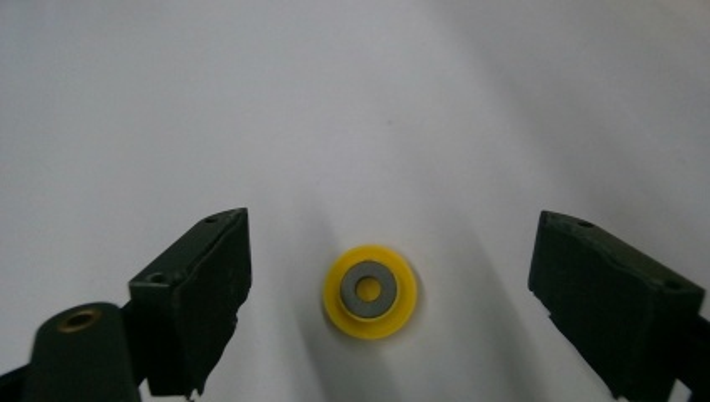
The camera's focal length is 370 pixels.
Could you estimate how far the white table located at (419, 101) is from the camera in cm? Just the number.
15.2
Could you estimate how far the small yellow disc located at (369, 293) is from the camera in cm? Just the number.
12.0
Of the point at (628, 99) and the point at (519, 283), which one is farther from the camera?
point at (628, 99)
How far does the point at (518, 208) lie from the point of view of this shot in cm? Just the number.
12.7
Let me know the depth of the point at (625, 220). I need it in cm. Just the number.
12.1
